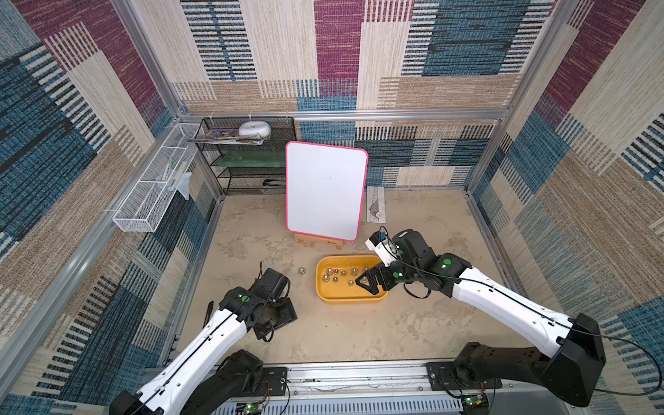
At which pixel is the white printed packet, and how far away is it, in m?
(376, 194), 1.204 m
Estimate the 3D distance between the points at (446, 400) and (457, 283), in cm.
42.5
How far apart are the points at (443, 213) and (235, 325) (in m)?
0.945
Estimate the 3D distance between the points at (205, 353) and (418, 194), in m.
1.032
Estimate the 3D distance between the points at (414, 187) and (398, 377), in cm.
80.6
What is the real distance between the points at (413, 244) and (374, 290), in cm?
17.1
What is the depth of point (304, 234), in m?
1.009
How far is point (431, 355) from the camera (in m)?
0.794
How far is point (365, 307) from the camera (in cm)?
88.6
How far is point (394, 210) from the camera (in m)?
1.155
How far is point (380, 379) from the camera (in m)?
0.764
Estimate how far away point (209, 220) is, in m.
1.187
